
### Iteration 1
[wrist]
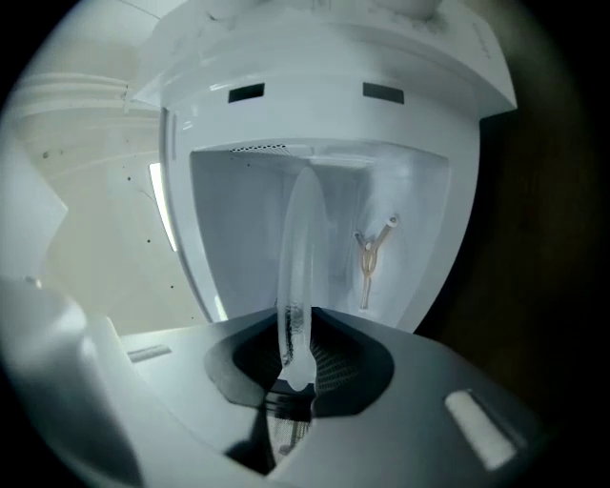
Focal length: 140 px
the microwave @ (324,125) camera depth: 0.069 m
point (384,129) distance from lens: 0.067 m

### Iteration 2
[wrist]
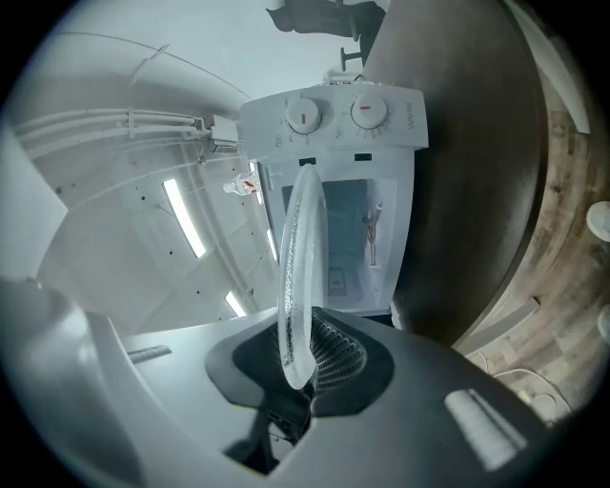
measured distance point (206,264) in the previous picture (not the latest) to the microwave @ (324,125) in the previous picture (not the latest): 0.135 m
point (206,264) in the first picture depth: 0.108 m
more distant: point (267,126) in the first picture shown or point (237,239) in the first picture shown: Point (237,239) in the first picture shown
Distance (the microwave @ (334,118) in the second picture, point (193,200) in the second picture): 3.290 m
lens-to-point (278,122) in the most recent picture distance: 0.146 m
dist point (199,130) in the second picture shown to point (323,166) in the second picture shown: 2.978 m
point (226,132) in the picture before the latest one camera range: 0.072 m
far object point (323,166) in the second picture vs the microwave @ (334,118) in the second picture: Point (323,166) in the second picture
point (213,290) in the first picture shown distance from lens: 0.120 m
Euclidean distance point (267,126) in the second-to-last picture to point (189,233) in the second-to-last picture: 0.099 m
